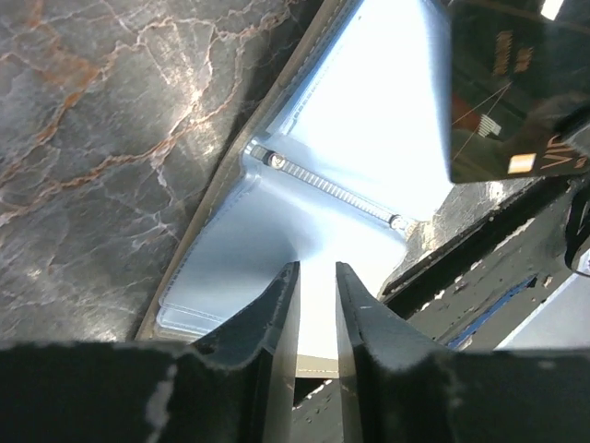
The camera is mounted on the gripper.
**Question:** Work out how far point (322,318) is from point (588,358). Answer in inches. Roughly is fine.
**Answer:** 5 inches

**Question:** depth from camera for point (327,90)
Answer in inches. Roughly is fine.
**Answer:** 4 inches

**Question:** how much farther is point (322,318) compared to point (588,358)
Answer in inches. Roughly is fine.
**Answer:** 5 inches

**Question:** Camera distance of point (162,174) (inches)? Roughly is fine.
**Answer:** 5 inches

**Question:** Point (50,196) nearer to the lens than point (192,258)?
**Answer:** yep

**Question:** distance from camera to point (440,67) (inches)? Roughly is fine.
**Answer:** 5 inches

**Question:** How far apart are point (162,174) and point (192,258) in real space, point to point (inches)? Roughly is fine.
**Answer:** 1 inch

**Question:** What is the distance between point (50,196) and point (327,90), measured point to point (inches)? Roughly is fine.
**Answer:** 3 inches

